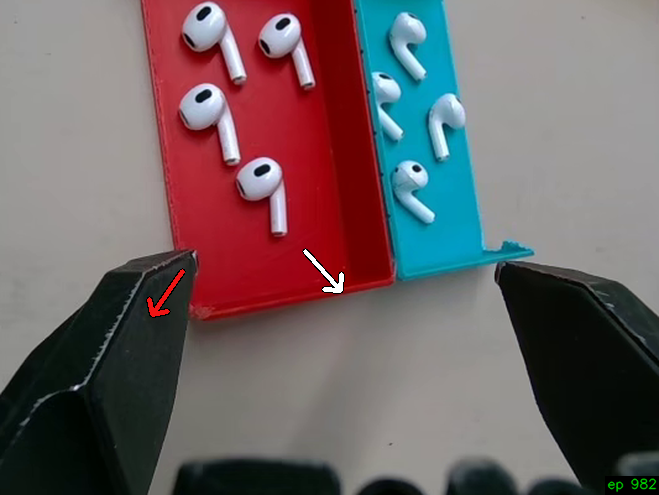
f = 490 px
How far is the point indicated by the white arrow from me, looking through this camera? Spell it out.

Seventeen centimetres.

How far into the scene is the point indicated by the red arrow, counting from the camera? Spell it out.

Eight centimetres.

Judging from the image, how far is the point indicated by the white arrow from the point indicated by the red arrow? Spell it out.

Ten centimetres.

